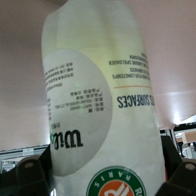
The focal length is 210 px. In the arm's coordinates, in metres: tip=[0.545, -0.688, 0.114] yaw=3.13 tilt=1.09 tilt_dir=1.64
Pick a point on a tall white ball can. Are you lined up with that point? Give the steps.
Tall white ball can: pixel (99, 101)
Spot straight below the gripper: (97, 23)
Error right in the picture ~ -0.001 m
Error up in the picture ~ 0.062 m, after correcting for the viewing angle (in raw pixels, the point is below the landing spot)
Picture right, in the arm's axes = (cos(yaw), sin(yaw)) = (cos(3.13), sin(3.13)) = (-1.000, 0.012)
Picture up, in the arm's axes = (-sin(yaw), cos(yaw)) = (-0.012, -1.000)
Move = error right * picture right + error up * picture up = -0.001 * (-1.000, 0.012) + 0.062 * (-0.012, -1.000) = (0.000, -0.062) m
Goal = tip + move = (0.545, -0.688) + (0.000, -0.062) = (0.545, -0.750) m
Length of the move = sqrt(0.000**2 + (-0.062)**2) = 0.062 m
Lined up (within 0.02 m)? 0.062 >= 0.02, so no
